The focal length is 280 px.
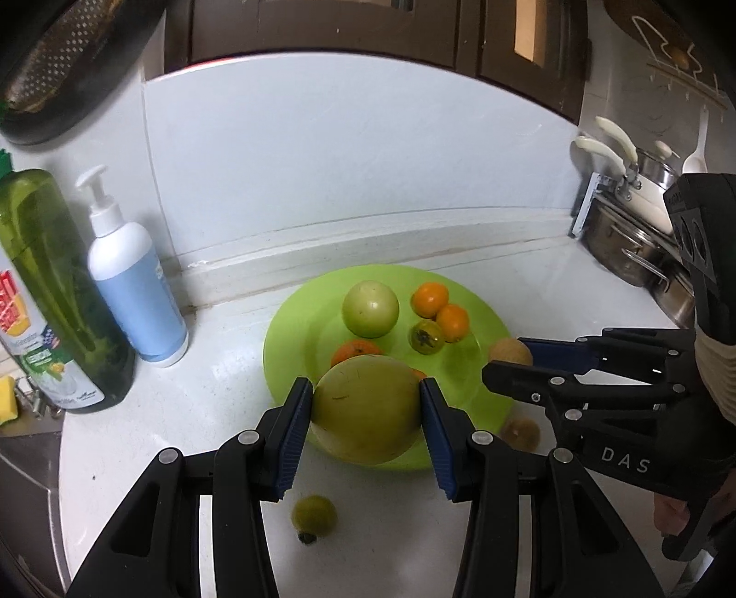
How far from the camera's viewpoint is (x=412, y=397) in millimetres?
110

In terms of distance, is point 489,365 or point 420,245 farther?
point 420,245

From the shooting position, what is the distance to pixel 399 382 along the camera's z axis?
4.34 inches

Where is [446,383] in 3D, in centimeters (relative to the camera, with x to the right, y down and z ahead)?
(6.8, 5.9, 22.4)

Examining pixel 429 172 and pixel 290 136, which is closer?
pixel 290 136

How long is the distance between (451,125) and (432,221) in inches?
5.18

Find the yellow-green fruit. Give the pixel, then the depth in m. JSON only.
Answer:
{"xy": [366, 409], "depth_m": 0.101}

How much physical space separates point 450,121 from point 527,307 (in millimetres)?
247

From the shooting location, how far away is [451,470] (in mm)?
70

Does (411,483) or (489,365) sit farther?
(411,483)

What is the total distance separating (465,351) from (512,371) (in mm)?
121

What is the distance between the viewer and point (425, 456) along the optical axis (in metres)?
0.17

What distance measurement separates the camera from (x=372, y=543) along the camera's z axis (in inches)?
5.30

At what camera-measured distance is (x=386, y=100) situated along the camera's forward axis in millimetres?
230

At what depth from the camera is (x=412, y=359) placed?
0.796ft

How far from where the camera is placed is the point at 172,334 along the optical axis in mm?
210

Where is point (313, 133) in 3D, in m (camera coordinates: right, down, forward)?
(-0.049, -0.173, 0.231)

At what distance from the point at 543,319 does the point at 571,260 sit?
240 mm
